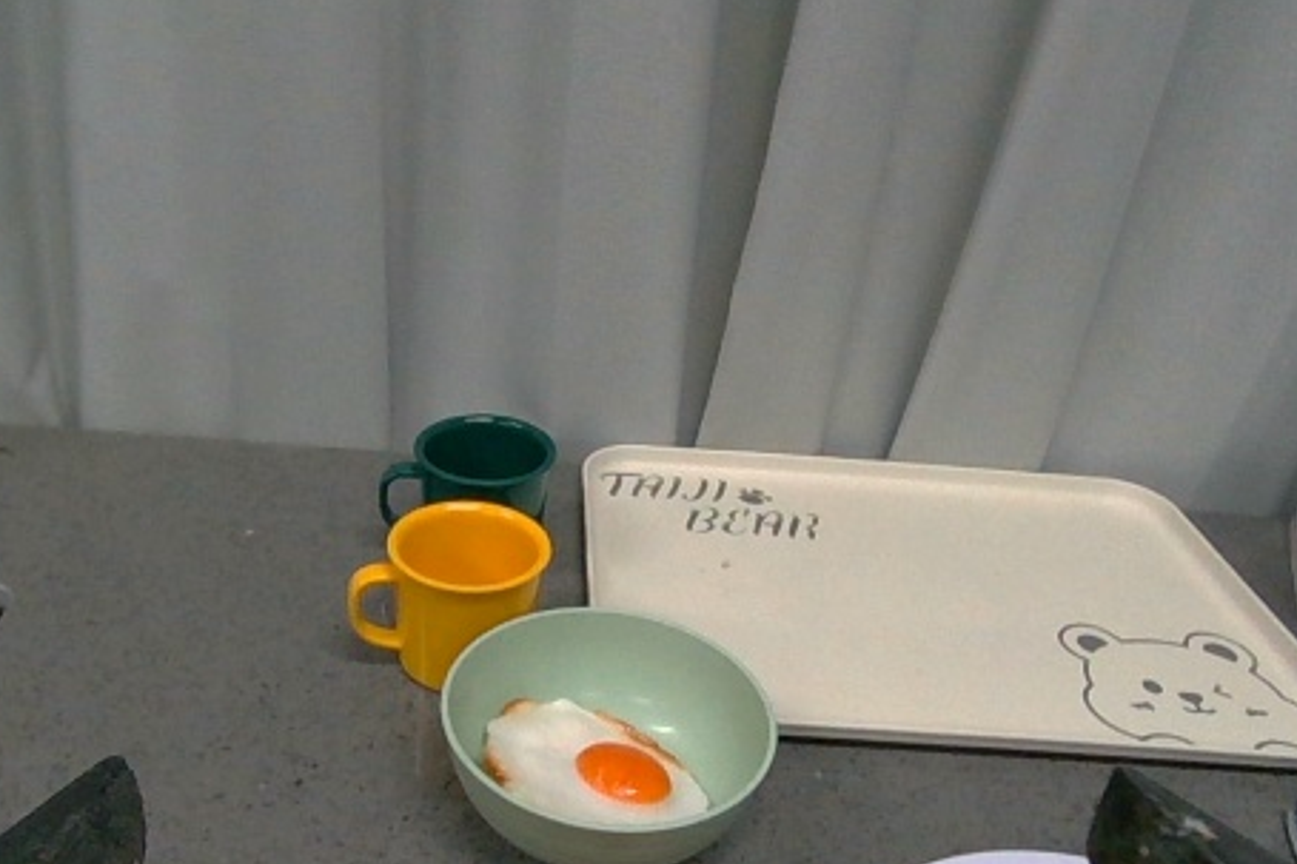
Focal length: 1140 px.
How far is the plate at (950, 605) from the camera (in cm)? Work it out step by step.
True size ≈ 38.6 cm
Edges: (589, 581), (1285, 629)
Apparent size = sqrt((1285 - 589)^2 + (629 - 581)^2) = 698 px
Distance from the camera = focal length * true size / apparent size = 1140 * 38.6 / 698 = 63.0 cm
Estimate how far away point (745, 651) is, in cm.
59.0
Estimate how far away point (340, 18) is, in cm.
60.8
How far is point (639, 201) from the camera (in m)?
0.651
